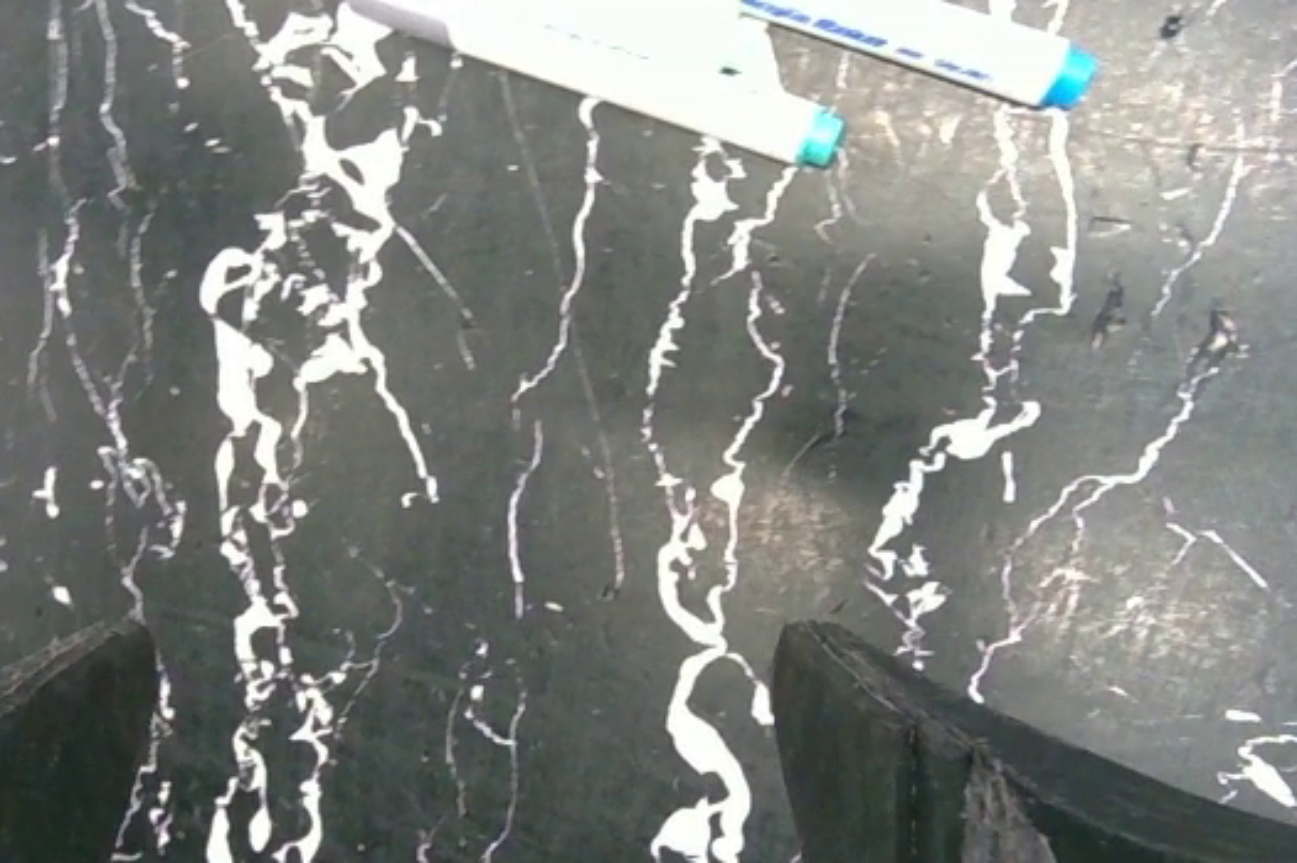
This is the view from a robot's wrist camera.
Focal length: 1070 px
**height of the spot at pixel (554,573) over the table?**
It's 0.0 centimetres up.

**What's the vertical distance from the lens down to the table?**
The camera is at 25.9 centimetres.

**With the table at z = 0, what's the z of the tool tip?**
The tips are 13.0 centimetres up.

